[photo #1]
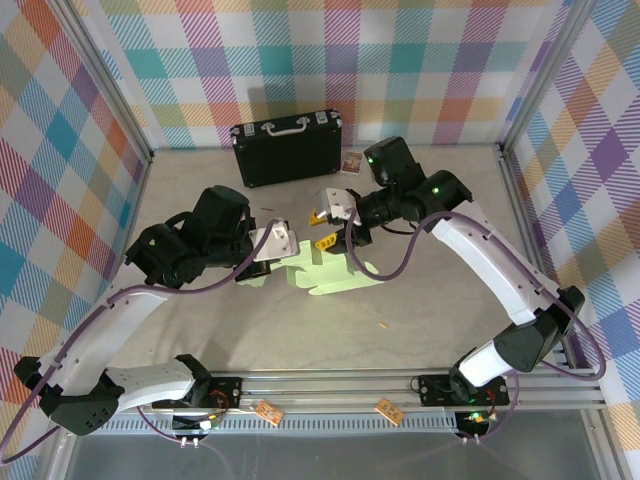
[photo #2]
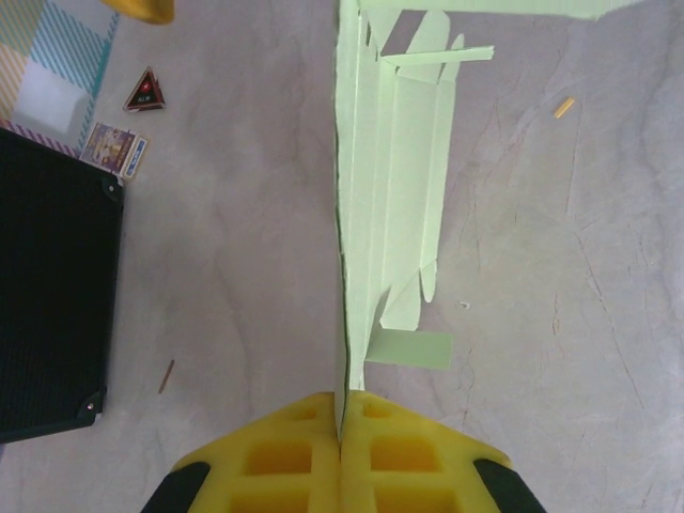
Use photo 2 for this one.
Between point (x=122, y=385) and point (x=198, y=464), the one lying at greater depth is point (x=122, y=385).
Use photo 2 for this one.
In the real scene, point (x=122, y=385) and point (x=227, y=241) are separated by 21.2cm, point to point.
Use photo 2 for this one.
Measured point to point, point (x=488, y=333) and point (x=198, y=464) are 32.5cm apart.
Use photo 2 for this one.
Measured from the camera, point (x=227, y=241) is 46.7cm away.
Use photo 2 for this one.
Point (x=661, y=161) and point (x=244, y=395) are 42.1cm apart.
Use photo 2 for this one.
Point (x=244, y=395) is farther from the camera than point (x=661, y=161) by 9.8cm.
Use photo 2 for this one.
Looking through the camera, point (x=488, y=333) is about 35.0cm away.
